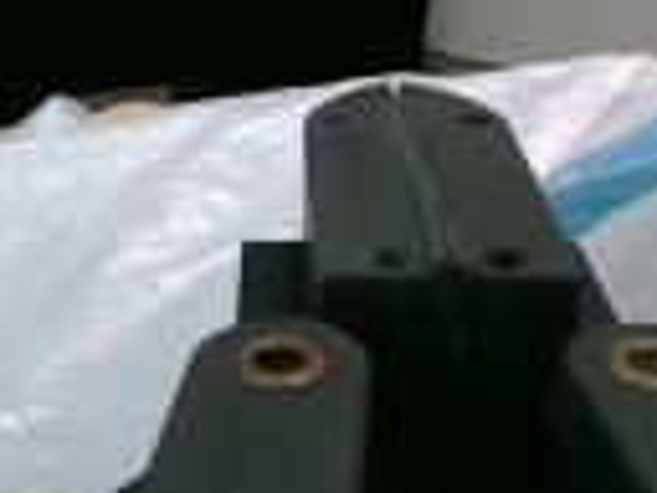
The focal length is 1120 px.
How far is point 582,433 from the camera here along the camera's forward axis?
6.9 cm

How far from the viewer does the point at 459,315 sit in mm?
79

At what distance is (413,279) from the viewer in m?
0.080

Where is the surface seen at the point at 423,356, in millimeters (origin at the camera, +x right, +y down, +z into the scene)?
(7, 8, 81)

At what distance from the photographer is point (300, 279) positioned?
0.297 ft

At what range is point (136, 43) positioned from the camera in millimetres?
1658

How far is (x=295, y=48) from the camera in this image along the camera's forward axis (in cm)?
178.3

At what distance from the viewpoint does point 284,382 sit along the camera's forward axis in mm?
68

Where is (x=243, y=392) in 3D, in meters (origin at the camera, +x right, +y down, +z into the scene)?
(-0.005, 0.008, 0.067)

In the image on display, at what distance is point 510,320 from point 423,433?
1.1 cm

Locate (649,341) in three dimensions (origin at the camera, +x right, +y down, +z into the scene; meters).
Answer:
(0.021, 0.006, 0.074)

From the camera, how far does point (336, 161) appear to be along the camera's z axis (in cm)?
9.7

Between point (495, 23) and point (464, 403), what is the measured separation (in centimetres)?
193.5

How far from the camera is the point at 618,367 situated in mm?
71
